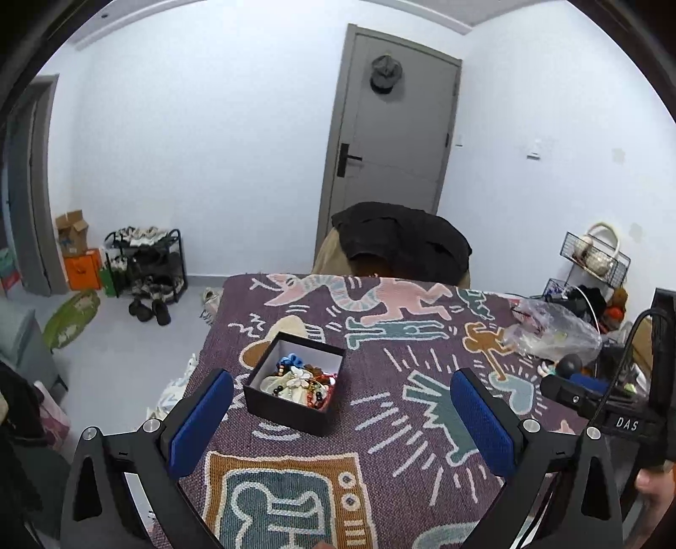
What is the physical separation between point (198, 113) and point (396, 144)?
4.533 ft

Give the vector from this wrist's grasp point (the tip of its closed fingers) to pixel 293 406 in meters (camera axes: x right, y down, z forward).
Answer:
(-0.053, 0.093, 0.144)

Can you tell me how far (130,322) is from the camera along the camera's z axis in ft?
4.441

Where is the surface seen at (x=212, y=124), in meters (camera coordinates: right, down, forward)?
(-0.838, -1.113, 1.291)

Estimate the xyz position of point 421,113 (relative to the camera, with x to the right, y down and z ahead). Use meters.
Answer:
(0.570, -1.275, 1.452)

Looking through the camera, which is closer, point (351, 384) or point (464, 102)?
point (351, 384)

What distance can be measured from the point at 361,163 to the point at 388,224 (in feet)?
3.418

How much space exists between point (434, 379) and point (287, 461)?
278mm

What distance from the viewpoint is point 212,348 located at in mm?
386

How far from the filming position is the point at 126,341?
121.7 centimetres

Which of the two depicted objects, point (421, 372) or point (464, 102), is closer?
point (421, 372)

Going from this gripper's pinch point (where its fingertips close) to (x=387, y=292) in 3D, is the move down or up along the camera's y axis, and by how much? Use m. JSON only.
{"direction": "up", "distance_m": 0.038}

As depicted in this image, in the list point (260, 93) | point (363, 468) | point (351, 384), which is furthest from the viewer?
point (260, 93)

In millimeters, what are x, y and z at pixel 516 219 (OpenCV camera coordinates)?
(903, -379, 1074)

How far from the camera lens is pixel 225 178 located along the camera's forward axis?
150.3cm

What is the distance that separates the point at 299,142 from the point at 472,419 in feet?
5.788

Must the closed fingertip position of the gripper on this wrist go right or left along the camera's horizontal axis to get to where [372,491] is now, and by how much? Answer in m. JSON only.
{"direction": "right", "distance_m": 0.037}

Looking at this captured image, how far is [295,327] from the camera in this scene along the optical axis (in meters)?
0.486

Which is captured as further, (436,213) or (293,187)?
(436,213)

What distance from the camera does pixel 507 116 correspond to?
982mm

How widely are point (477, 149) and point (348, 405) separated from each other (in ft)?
5.529

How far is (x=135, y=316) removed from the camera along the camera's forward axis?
141.5 cm

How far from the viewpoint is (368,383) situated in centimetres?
39.0

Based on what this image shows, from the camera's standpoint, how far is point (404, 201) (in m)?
1.801

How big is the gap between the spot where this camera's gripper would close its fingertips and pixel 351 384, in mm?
276

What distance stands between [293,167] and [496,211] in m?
1.290

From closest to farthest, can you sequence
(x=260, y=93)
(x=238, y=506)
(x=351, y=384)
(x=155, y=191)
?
(x=238, y=506) < (x=351, y=384) < (x=260, y=93) < (x=155, y=191)
